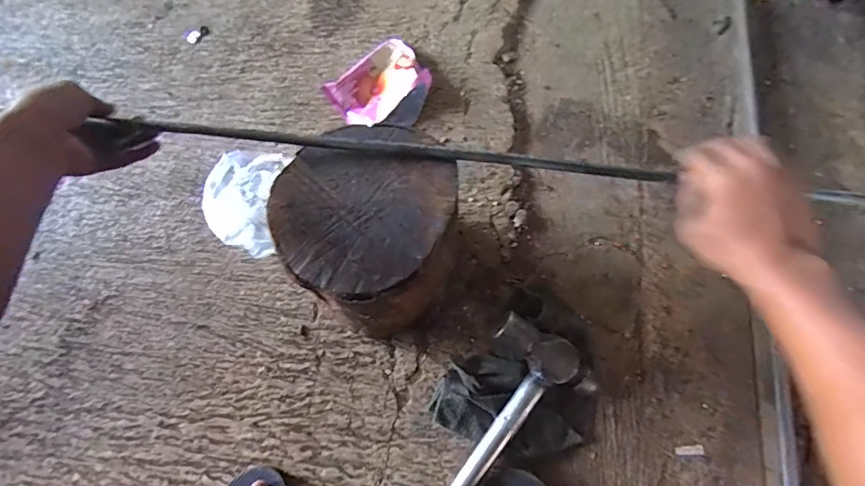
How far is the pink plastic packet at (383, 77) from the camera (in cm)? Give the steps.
Edges: (347, 123), (425, 67)
Actual span: about 15.2 cm
Apparent span = sqrt((425 - 347)^2 + (123 - 67)^2) = 96 px
Focal length: about 450 px
Distance = focal length * actual span / apparent span = 450 * 15.2 / 96 = 71.2 cm
